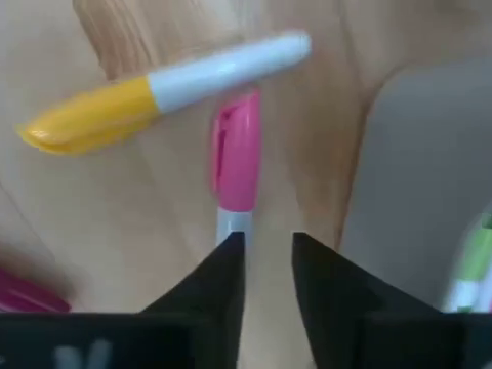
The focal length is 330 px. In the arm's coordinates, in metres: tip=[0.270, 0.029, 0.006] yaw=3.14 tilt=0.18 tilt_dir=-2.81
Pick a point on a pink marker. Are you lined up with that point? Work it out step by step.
Pink marker: pixel (236, 154)
Where the gripper would land: (256, 221)
Offset right in the picture ≈ -0.008 m
Offset up in the picture ≈ 0.027 m
Picture right, in the arm's axes = (cos(yaw), sin(yaw)) = (cos(3.14), sin(3.14)) = (-1.000, 0.002)
Picture up, in the arm's axes = (-sin(yaw), cos(yaw)) = (-0.002, -1.000)
Move = offset right · picture right + offset up · picture up = -0.008 · (-1.000, 0.002) + 0.027 · (-0.002, -1.000) = (0.008, -0.027) m
New position = tip + move = (0.270, 0.029) + (0.008, -0.027) = (0.278, 0.002) m
Length of the move = √(0.008² + (-0.027)²) = 0.028 m
Lined up (within 0.02 m)? 0.028 ≥ 0.02, so no
